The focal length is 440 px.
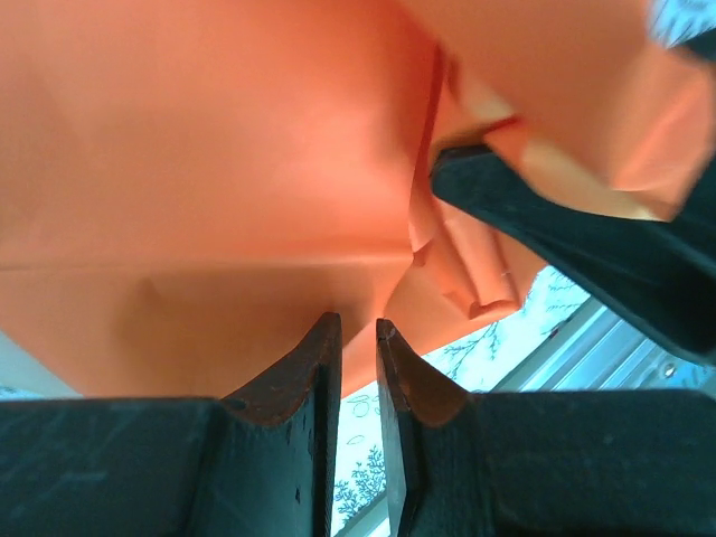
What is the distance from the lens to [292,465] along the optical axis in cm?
5.1

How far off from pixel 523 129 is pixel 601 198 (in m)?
0.022

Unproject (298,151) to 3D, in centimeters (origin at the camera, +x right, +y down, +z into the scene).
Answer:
(-1.8, -3.8, 14.1)

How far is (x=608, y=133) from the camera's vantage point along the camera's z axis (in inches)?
3.24

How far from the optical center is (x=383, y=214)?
0.513ft

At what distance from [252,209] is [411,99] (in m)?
0.065

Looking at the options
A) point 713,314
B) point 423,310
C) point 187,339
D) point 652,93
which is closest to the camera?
point 652,93

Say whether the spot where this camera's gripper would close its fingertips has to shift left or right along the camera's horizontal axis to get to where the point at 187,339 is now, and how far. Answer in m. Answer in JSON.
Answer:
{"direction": "left", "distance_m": 0.057}

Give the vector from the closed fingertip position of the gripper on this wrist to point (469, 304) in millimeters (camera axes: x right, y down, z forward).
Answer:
(41, -6, 13)

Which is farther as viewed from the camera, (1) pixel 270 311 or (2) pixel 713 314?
(1) pixel 270 311

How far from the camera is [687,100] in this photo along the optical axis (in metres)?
0.077

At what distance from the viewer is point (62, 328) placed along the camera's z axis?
131mm

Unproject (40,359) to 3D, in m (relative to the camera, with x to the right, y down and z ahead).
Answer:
(-0.095, 0.027, 0.132)

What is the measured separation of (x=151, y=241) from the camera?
0.439 feet

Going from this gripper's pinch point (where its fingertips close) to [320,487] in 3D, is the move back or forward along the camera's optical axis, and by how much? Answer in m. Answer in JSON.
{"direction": "back", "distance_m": 0.073}

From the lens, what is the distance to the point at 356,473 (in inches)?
7.52

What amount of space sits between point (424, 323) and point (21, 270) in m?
0.130

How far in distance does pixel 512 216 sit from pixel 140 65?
0.107 m

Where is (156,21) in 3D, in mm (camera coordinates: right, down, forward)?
(-53, -67, 117)

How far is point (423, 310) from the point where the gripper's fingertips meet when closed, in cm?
3.1

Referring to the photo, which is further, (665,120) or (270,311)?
(270,311)

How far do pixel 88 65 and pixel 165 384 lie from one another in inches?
3.84

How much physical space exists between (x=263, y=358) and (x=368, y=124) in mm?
88

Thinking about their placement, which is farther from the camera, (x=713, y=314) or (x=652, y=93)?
(x=713, y=314)

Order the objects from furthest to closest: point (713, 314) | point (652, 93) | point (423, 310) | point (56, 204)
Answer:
1. point (423, 310)
2. point (56, 204)
3. point (713, 314)
4. point (652, 93)

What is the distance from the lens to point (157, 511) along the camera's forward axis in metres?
0.029

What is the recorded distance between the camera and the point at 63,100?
115mm
